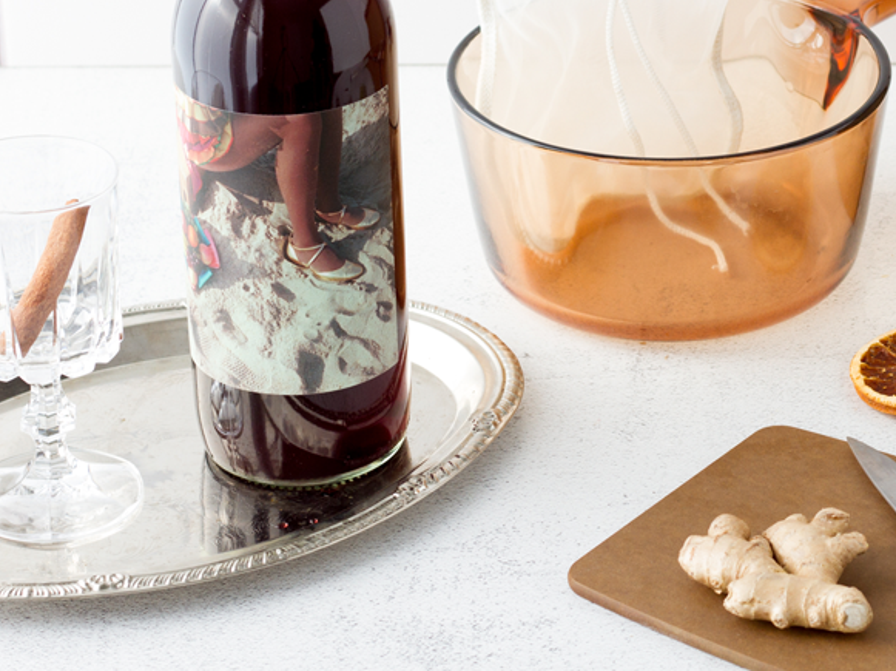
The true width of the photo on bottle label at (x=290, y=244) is 0.08 m.
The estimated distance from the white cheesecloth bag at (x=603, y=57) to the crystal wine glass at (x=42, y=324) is 0.35 m.
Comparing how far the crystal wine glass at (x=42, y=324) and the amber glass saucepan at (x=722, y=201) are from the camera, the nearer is the crystal wine glass.
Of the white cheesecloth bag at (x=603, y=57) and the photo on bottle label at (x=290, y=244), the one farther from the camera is the white cheesecloth bag.
